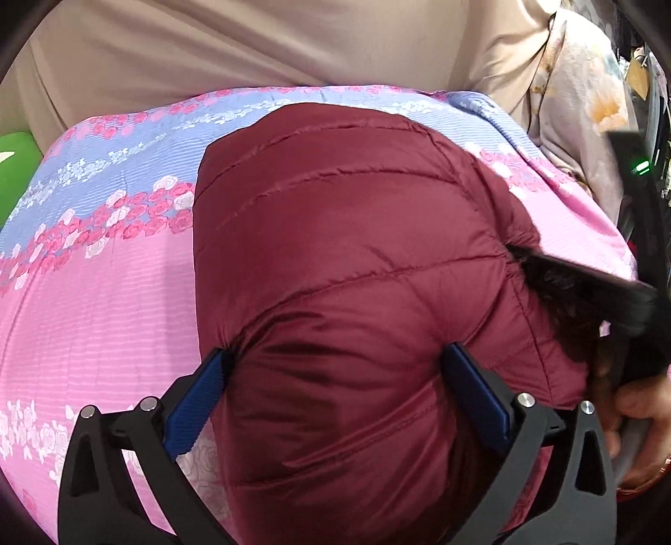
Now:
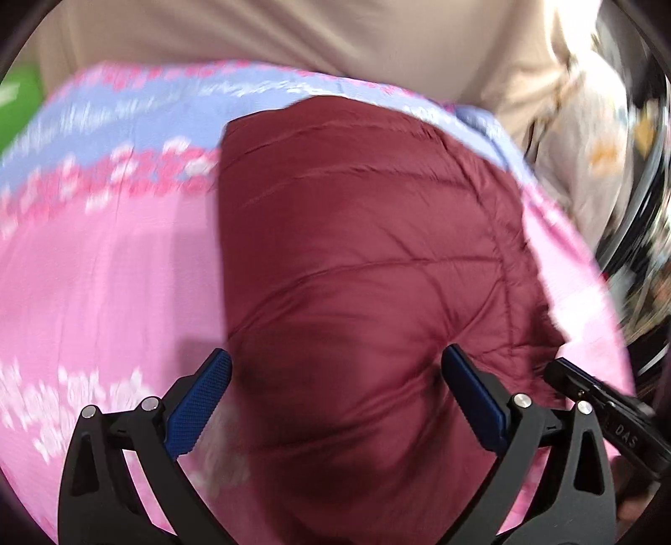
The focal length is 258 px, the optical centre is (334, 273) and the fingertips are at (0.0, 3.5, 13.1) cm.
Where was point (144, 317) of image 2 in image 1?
[138, 355]
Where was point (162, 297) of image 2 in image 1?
[154, 333]
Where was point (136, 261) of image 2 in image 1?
[131, 300]
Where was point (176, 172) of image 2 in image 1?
[165, 209]
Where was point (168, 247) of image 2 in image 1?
[159, 283]
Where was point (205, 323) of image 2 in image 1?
[192, 357]
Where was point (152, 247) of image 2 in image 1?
[144, 284]
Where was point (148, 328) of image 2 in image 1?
[143, 366]
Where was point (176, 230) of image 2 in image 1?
[166, 266]
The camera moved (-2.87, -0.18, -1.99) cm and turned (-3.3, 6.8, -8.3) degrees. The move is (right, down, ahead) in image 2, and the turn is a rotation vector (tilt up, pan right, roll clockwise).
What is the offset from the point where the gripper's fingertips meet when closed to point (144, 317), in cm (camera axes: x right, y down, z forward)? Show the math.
In image 1: (138, 355)
Lens distortion: too large to triangulate
Depth by eye ~ 14.1 cm
Right of the camera ~ -13.2 cm
Down from the camera ~ 3.1 cm
From the fingertips = (right, down, depth) - fingertips = (-13.2, 3.1, 14.1) - (0.0, 3.5, 13.1) = (-13.2, -0.4, 1.0) cm
Between the fingers? no
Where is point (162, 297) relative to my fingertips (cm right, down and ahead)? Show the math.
In image 1: (154, 333)
Lens distortion: too large to triangulate
Depth by eye ~ 15.4 cm
Right of the camera ~ -12.2 cm
Down from the camera ~ 1.7 cm
From the fingertips = (right, down, depth) - fingertips = (-12.2, 1.7, 15.4) - (0.0, 3.5, 13.1) = (-12.2, -1.8, 2.3) cm
Between the fingers? no
